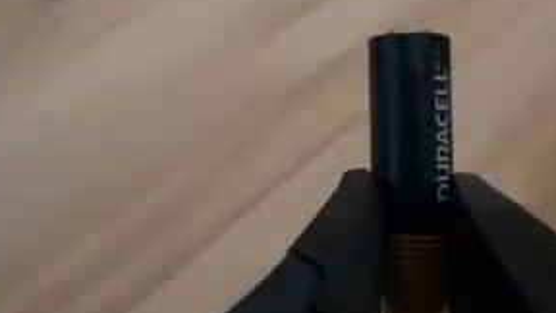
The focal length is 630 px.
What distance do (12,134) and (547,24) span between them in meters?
0.204

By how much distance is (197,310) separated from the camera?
0.601ft

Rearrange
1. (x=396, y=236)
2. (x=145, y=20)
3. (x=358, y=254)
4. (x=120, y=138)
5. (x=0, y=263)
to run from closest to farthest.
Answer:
(x=358, y=254) → (x=396, y=236) → (x=0, y=263) → (x=120, y=138) → (x=145, y=20)

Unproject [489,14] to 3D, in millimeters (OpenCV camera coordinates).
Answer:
(87, -58, 246)

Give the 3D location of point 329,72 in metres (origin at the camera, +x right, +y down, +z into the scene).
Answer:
(0.019, -0.031, 0.226)

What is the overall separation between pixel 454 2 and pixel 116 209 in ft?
0.503

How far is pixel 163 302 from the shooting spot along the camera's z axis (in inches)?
7.24

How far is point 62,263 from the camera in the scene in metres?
0.187

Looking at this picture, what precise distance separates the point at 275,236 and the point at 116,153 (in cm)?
5.6

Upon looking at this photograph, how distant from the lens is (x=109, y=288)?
185 mm

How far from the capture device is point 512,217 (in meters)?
0.083

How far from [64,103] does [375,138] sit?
13.9 cm

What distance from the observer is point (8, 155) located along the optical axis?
201 millimetres

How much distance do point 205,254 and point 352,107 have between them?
72 mm

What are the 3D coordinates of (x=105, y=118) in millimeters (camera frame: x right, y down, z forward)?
(-55, -13, 210)

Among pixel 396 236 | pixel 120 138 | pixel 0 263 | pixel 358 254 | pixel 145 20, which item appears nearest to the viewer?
pixel 358 254

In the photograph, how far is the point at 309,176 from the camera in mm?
206

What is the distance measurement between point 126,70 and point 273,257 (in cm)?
8.3

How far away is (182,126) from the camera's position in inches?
8.29

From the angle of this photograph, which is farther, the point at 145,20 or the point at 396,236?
the point at 145,20

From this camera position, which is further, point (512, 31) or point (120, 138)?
point (512, 31)

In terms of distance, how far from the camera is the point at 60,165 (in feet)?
0.659

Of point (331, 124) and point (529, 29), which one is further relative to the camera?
point (529, 29)
